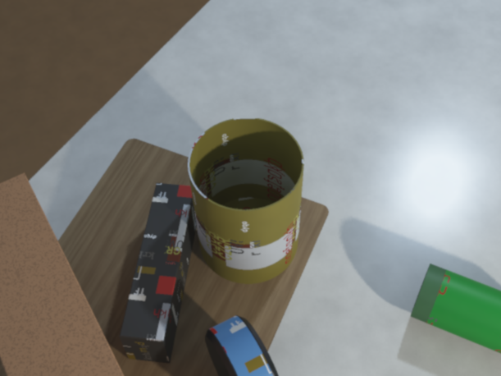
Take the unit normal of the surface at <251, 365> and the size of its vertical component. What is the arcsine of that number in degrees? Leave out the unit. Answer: 71
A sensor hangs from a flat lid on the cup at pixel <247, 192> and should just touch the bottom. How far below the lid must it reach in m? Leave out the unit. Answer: 0.128
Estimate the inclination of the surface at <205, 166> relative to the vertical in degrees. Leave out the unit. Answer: 0
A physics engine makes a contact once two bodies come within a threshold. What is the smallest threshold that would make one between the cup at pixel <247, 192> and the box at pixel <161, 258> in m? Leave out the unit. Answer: 0.005
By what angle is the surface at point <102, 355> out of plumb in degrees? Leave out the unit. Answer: 90
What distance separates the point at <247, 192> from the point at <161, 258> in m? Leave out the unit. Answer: 0.130
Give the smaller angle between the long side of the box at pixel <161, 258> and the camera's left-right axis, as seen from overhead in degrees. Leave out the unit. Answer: 83
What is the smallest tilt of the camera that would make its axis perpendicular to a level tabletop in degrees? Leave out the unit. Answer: 34
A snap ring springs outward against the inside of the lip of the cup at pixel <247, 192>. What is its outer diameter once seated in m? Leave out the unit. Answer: 0.096
